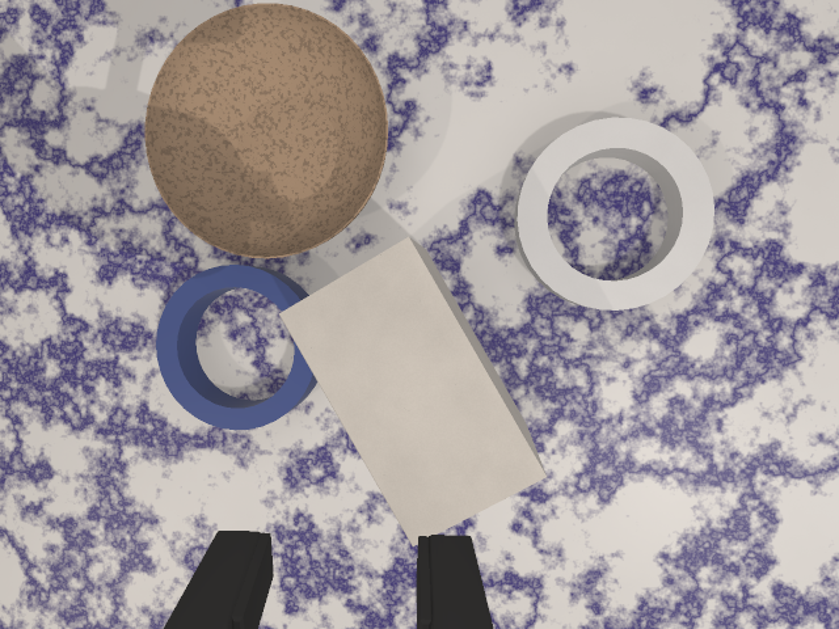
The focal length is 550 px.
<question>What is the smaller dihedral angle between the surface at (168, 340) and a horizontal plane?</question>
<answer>0°</answer>
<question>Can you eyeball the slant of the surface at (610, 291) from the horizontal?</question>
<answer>0°</answer>
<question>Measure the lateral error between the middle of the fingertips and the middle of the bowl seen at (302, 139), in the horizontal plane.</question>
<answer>16.8 centimeters</answer>
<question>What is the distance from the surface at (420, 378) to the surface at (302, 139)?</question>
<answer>18.5 centimeters</answer>
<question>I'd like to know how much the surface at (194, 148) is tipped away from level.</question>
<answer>39°</answer>
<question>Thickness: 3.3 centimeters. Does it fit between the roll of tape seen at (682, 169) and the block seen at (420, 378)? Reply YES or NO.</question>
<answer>YES</answer>
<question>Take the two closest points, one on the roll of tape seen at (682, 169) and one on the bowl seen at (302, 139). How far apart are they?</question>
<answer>8.1 centimeters</answer>
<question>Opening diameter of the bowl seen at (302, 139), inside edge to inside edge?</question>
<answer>14.1 centimeters</answer>
